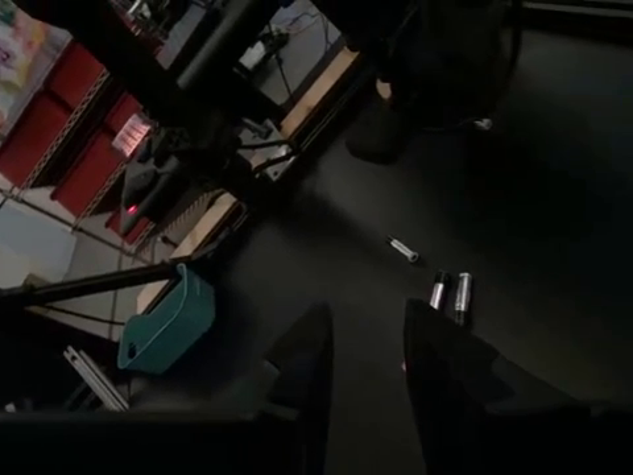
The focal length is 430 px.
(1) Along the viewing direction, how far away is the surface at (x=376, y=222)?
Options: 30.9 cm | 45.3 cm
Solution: 45.3 cm
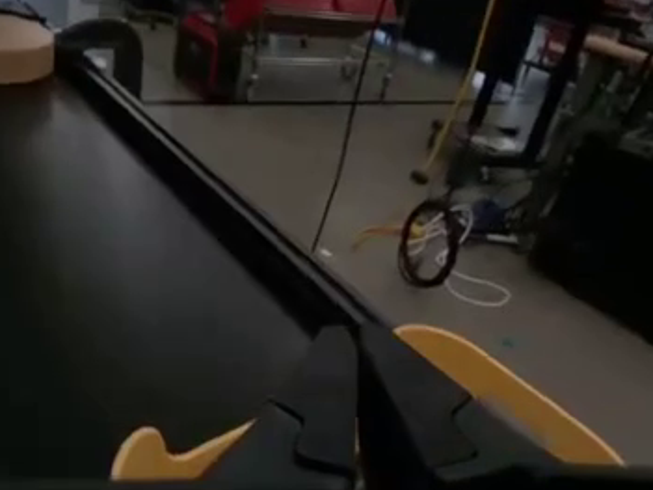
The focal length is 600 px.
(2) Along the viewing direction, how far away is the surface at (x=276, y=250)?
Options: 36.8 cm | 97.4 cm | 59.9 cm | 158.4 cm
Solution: 36.8 cm
